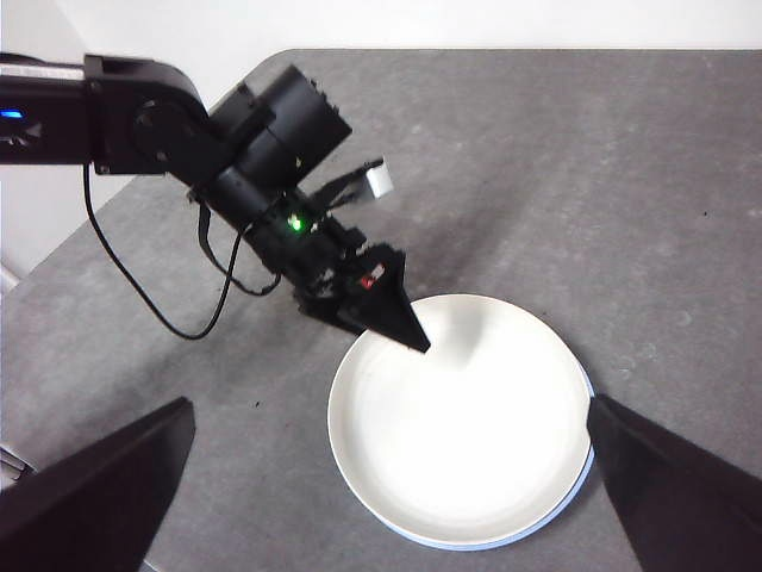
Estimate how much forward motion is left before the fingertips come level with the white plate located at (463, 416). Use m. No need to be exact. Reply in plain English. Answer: The fingertips would draw level with the white plate located at (463, 416) after a forward move of 0.26 m.
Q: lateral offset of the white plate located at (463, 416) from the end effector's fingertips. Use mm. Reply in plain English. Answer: For the fingers to line up with the white plate located at (463, 416), the hand should shift 59 mm to the right.
